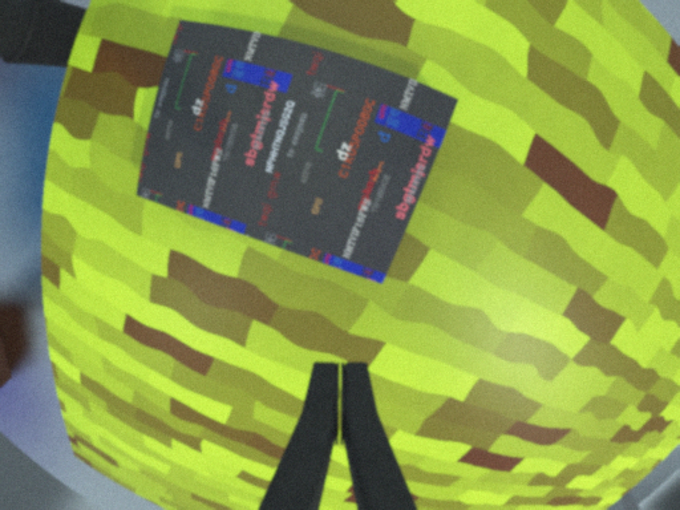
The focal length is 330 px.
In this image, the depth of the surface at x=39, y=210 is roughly 44 inches.
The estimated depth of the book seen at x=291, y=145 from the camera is 9 inches.
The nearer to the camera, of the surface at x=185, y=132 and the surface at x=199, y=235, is the surface at x=185, y=132.
